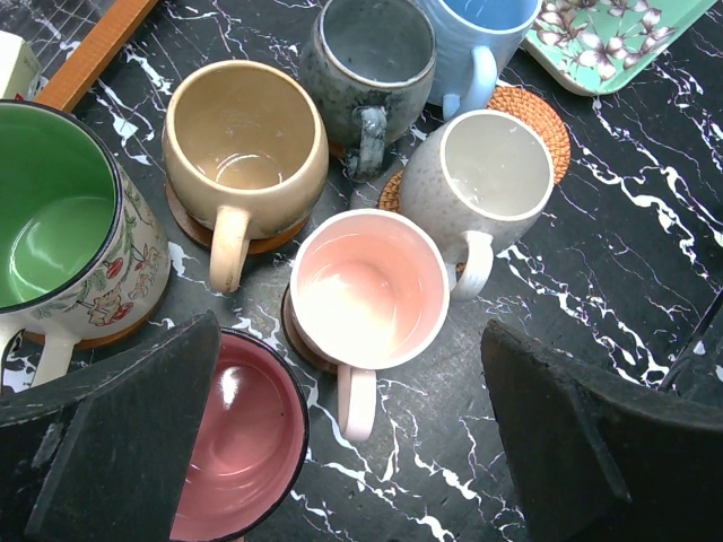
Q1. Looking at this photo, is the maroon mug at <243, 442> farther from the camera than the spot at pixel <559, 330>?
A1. No

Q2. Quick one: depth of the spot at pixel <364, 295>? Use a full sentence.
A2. In camera coordinates, the spot at pixel <364, 295> has a depth of 32.4 centimetres.

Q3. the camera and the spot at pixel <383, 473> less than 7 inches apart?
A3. No

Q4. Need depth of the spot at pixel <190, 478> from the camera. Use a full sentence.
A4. The distance between the lens and the spot at pixel <190, 478> is 26.7 centimetres.

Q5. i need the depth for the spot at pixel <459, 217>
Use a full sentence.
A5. The distance between the lens and the spot at pixel <459, 217> is 27.2 centimetres.

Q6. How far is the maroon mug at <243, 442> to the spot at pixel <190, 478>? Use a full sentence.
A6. A straight line from the maroon mug at <243, 442> to the spot at pixel <190, 478> would be 3.8 centimetres long.

